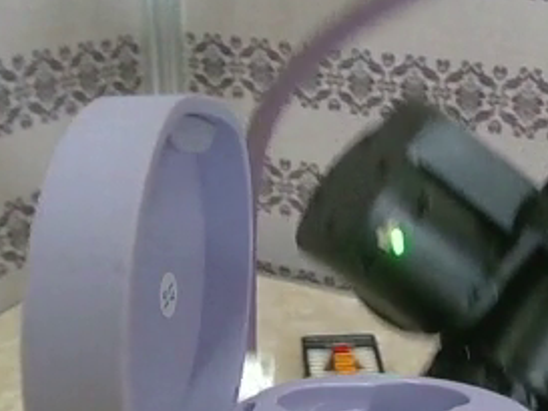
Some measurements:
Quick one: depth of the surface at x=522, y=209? Close to 261 mm.
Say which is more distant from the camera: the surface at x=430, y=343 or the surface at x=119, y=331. I think the surface at x=430, y=343.
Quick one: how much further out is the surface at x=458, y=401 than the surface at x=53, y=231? My estimate is 36 mm.
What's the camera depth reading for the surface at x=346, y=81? Roughly 849 mm from the viewpoint.
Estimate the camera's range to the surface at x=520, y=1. I'd estimate 732 mm.
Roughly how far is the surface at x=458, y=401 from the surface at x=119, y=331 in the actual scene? Roughly 54 mm in a straight line.
